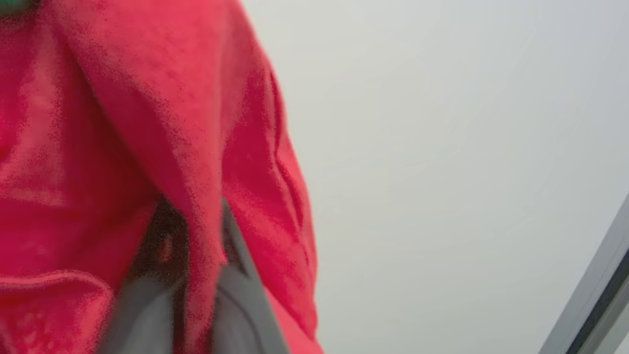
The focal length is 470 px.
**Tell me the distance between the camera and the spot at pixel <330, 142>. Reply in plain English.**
Along the camera's viewing axis, the spot at pixel <330, 142> is 0.619 meters out.

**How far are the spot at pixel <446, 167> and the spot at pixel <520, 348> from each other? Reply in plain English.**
The distance of the spot at pixel <446, 167> from the spot at pixel <520, 348> is about 0.260 meters.

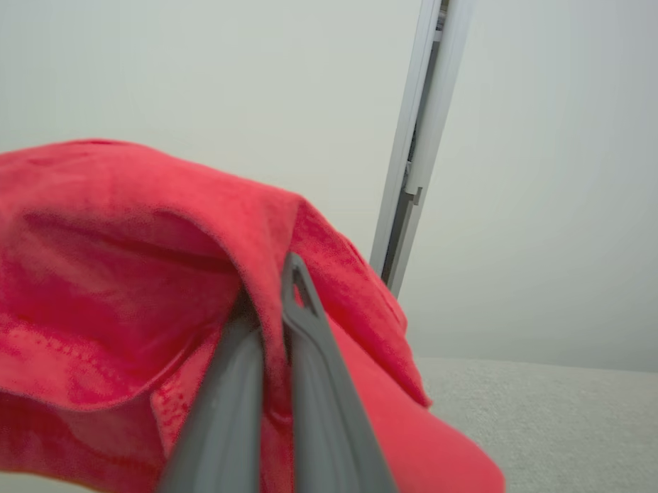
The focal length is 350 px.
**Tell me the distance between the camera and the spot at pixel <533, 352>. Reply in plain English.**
Along the camera's viewing axis, the spot at pixel <533, 352> is 0.842 meters out.

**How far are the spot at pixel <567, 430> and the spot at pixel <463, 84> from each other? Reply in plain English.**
The distance of the spot at pixel <567, 430> from the spot at pixel <463, 84> is about 0.501 meters.

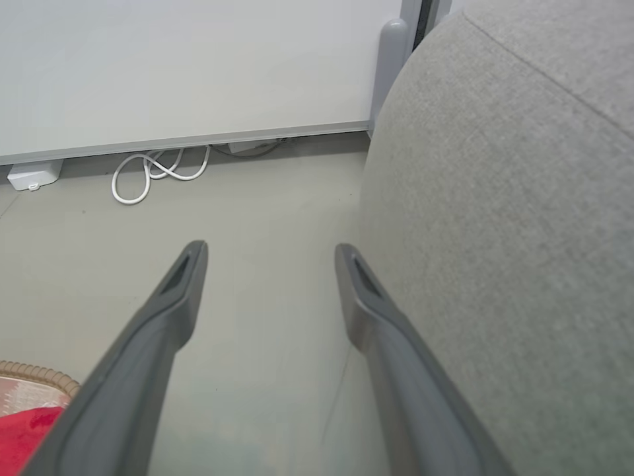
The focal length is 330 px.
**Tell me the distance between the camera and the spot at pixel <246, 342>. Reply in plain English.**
Along the camera's viewing axis, the spot at pixel <246, 342> is 0.411 meters out.

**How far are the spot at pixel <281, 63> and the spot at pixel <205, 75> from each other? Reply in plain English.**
The distance of the spot at pixel <281, 63> from the spot at pixel <205, 75> is about 0.127 meters.

